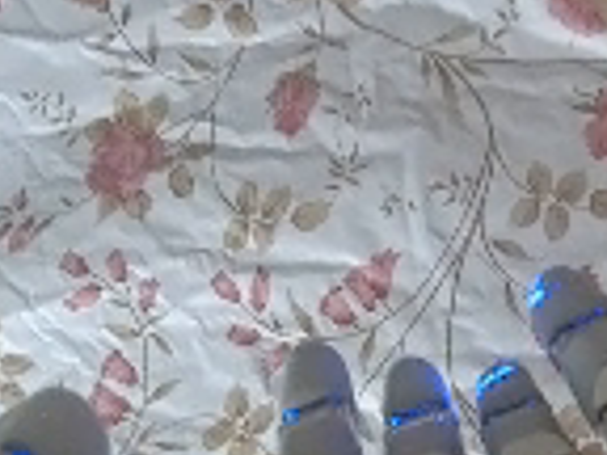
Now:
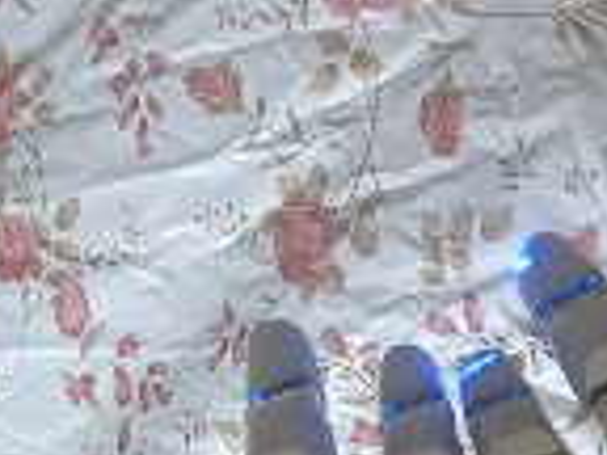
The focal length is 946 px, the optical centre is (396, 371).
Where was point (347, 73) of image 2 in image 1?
[220, 21]
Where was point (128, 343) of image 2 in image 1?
out of view
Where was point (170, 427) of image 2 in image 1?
out of view
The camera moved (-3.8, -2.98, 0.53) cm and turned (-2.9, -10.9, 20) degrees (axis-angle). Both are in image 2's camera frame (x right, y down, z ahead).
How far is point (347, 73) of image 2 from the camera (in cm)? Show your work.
Same point in image 1: (220, 21)
Lens distortion: small, but non-square pixels can throw off triangulation
Depth ≈ 62.4 cm
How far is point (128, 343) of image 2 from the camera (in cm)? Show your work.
Same point in image 1: out of view, so can't triangulate
Depth ≈ 69.1 cm
